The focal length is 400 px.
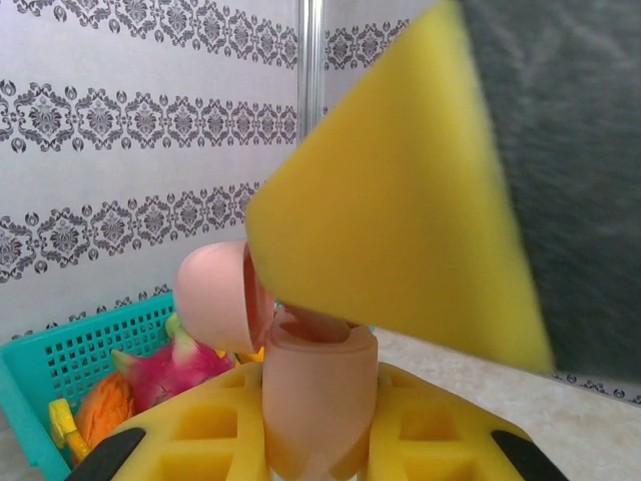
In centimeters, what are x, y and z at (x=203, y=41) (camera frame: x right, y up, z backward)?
(-15.9, 29.2, -56.5)

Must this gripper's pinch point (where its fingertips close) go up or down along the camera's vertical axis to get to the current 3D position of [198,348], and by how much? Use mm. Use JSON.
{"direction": "down", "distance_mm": 75}

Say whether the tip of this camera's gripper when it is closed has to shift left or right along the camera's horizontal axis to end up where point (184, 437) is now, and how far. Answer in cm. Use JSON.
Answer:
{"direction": "left", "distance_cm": 2.3}

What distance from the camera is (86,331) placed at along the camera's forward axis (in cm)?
46.3

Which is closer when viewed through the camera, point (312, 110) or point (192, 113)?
point (192, 113)

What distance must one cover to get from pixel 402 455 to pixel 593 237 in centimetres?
4.5

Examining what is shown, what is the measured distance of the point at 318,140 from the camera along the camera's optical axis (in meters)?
0.048

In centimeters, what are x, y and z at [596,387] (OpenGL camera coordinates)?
(42.5, -21.5, -58.5)

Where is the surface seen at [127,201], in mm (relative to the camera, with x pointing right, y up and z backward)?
(-244, 55, -514)

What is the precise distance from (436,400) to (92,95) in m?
0.516

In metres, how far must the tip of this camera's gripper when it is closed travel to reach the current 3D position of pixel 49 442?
0.297

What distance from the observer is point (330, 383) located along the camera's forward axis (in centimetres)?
6.2

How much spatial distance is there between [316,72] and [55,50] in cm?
44.0

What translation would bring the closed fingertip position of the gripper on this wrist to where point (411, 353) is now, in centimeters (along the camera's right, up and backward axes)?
(15.0, -13.6, -51.8)

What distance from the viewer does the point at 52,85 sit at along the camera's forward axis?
421 millimetres

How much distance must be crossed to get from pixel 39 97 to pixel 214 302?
47.1cm

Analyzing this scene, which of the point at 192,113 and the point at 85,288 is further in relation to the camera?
the point at 192,113

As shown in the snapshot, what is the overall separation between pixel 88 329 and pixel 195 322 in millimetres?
475

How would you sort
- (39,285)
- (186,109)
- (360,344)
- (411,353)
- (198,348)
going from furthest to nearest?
(411,353) > (186,109) > (39,285) > (198,348) > (360,344)

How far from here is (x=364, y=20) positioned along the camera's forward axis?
26.65 inches

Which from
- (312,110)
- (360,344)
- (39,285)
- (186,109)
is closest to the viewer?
(360,344)

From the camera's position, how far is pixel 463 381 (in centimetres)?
54.2

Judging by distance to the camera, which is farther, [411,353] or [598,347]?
[411,353]

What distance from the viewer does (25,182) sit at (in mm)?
416

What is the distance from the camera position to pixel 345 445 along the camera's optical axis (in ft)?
0.209

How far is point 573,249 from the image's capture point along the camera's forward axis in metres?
0.034

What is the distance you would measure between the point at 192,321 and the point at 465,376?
568 mm
